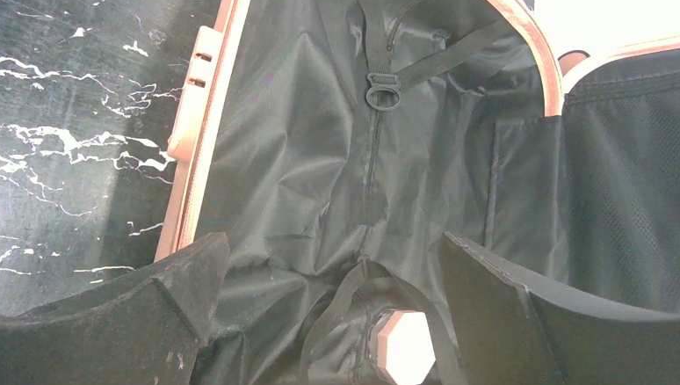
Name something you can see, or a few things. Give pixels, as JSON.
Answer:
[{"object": "ring buckle", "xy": [383, 90]}]

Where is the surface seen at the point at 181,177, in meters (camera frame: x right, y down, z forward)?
(-0.091, -0.008, 0.218)

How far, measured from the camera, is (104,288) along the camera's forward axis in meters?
0.089

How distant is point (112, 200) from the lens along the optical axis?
0.261 meters

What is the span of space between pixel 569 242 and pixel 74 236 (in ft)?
1.581

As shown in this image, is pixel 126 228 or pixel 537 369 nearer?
pixel 537 369

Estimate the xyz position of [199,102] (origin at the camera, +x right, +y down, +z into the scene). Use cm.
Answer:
(-7.6, -4.9, 20.5)

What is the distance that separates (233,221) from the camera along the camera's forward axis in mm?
238

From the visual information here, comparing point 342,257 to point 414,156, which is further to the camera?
point 414,156

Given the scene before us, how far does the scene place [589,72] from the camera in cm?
47.3

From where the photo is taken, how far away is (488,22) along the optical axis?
0.422 metres

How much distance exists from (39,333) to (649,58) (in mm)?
584

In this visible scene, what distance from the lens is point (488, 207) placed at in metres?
0.463

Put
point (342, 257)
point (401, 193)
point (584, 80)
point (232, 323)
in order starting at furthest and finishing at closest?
point (584, 80)
point (401, 193)
point (342, 257)
point (232, 323)

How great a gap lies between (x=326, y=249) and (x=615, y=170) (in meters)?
0.350

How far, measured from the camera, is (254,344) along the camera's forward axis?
0.933 feet

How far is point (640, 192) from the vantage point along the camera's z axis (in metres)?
0.417

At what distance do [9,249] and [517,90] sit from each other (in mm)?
520
